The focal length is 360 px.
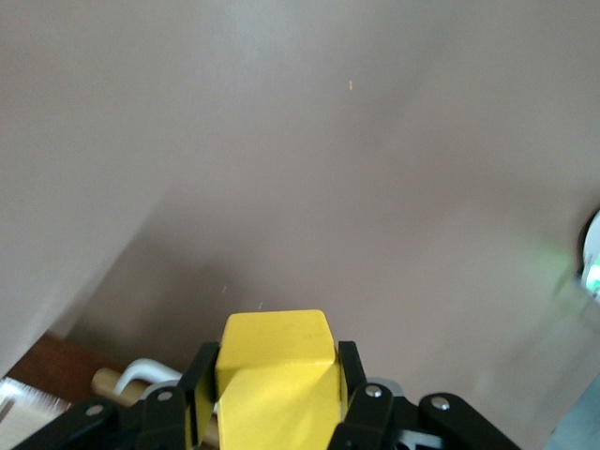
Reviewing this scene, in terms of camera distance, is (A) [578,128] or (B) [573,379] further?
(B) [573,379]

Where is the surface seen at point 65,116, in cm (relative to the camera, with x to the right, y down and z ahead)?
(-26.6, -12.3, 40.4)

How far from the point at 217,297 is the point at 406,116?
35.3cm

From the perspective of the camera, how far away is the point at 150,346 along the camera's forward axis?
489 mm

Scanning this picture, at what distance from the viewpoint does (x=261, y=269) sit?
1.631 ft

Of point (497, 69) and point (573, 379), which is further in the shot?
point (573, 379)

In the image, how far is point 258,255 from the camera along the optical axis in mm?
491

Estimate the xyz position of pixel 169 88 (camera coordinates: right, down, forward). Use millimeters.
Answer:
(-154, -160, 419)

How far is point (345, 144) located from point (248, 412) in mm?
389

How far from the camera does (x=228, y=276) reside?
49.0 centimetres

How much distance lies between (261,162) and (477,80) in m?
0.32

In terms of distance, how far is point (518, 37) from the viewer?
1.615ft

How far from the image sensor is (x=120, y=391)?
328mm

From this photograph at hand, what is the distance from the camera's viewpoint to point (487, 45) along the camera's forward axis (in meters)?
0.49

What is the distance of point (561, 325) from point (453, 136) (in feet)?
1.37

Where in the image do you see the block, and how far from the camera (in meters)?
(276,371), 0.142 meters

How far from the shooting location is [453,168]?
521 mm

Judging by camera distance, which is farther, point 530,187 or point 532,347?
point 532,347
